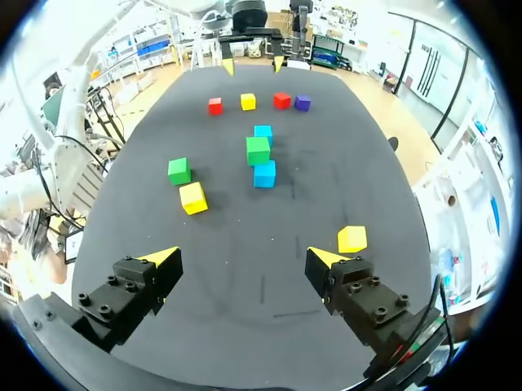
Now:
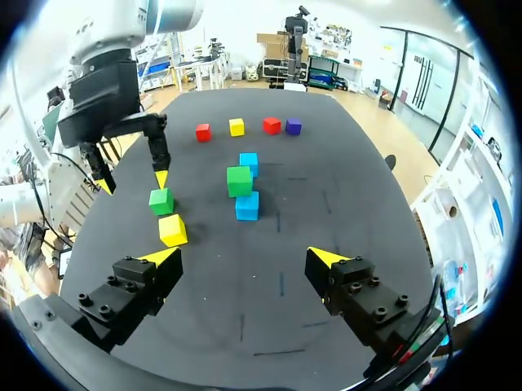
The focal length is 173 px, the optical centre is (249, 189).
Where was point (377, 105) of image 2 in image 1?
[381, 87]
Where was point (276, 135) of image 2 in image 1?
[286, 110]
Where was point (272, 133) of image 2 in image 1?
[282, 109]
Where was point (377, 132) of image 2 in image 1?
[380, 114]
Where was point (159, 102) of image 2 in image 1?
[159, 79]
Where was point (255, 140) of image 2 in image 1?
[266, 114]
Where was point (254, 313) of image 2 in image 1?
[273, 275]
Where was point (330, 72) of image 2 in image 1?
[335, 51]
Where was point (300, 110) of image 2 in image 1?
[308, 88]
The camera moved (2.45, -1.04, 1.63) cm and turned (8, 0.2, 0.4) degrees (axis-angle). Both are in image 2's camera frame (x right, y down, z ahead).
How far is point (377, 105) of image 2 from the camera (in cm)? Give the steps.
Match in image 1: (381, 87)
Lens distortion: too large to triangulate
Depth ≈ 303.7 cm
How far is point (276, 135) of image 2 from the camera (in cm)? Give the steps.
Match in image 1: (286, 110)
Lens distortion: too large to triangulate
Depth ≈ 38.9 cm
